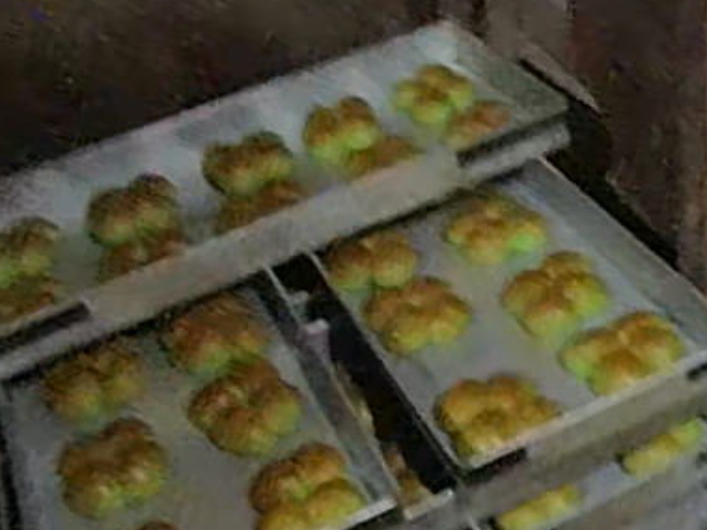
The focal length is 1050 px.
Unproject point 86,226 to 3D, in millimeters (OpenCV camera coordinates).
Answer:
(-358, -51, 1469)

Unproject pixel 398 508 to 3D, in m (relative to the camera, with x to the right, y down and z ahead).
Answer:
(0.044, 0.242, 1.034)

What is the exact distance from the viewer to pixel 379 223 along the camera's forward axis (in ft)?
4.56

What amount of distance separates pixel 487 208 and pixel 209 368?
0.42m

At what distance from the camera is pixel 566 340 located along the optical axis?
121.6 centimetres

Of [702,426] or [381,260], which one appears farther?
[381,260]

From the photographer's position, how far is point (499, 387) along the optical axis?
46.34 inches

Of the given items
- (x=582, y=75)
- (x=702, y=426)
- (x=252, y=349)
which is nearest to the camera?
(x=702, y=426)

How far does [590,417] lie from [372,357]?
286 mm

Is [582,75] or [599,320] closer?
[599,320]

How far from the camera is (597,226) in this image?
4.383 feet

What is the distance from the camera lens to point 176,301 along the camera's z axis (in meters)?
1.34

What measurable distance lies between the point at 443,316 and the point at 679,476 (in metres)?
0.34

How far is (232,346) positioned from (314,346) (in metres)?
0.10

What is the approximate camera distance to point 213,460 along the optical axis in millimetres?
1181

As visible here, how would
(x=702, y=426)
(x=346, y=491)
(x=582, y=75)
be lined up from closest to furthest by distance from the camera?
(x=346, y=491), (x=702, y=426), (x=582, y=75)

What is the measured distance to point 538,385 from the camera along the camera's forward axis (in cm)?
116.9

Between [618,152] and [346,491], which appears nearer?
[346,491]

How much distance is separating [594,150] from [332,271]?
0.41 meters

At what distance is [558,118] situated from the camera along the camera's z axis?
1.48 metres

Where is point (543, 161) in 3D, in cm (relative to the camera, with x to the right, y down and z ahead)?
(26.4, -14.4, 144.2)

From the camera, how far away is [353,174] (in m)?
1.39

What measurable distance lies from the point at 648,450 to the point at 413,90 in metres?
0.64
